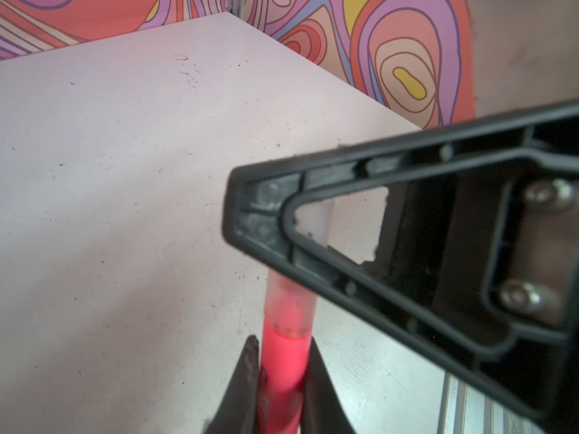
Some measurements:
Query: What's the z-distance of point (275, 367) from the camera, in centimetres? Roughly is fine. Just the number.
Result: 7
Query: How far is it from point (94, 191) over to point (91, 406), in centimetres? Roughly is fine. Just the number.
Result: 20
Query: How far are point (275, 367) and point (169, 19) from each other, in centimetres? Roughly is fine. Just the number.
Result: 72
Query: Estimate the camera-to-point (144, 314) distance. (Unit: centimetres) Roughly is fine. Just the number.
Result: 22
